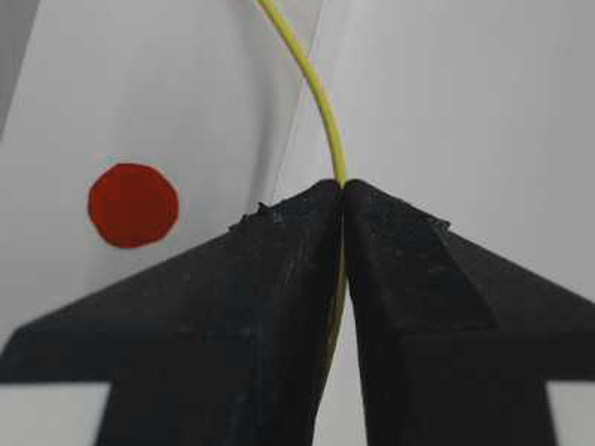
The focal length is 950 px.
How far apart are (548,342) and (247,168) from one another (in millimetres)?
112

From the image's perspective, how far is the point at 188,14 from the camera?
0.591ft

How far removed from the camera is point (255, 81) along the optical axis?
18.1cm

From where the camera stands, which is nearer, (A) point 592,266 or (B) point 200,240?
(B) point 200,240

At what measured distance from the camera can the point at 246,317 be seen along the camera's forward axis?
0.263ft

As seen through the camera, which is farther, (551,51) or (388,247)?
(551,51)

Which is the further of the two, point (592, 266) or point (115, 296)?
point (592, 266)

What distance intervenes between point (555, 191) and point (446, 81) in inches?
1.35

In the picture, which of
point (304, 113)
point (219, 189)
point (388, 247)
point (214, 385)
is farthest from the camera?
point (304, 113)

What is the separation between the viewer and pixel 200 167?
0.593ft

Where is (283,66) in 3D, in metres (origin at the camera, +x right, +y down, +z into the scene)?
(-0.003, -0.030, 0.182)

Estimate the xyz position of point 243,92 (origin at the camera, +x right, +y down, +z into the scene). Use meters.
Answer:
(-0.010, -0.025, 0.181)

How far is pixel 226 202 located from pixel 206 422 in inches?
4.57

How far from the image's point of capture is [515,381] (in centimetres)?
7.1

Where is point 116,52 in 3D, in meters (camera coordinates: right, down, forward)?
(-0.034, -0.032, 0.179)

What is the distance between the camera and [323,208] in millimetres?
144

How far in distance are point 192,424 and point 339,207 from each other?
95mm

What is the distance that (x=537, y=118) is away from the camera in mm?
208

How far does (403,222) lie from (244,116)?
2.44 inches

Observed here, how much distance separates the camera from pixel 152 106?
18.0 centimetres

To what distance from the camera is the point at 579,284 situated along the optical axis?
20.8cm

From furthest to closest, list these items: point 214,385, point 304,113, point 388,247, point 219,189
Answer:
point 304,113 → point 219,189 → point 388,247 → point 214,385
